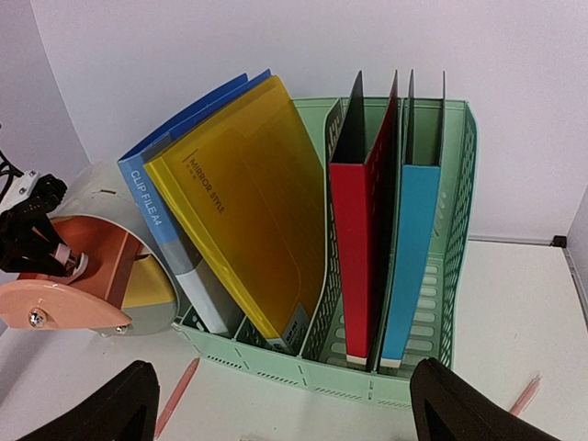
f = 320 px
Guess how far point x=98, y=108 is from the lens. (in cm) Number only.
63.7
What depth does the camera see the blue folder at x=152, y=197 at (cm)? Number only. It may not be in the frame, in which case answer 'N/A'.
23.8
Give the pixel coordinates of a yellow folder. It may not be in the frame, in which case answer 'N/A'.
x=240, y=202
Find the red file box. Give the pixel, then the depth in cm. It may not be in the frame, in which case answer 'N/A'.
x=363, y=239, 19.1 cm
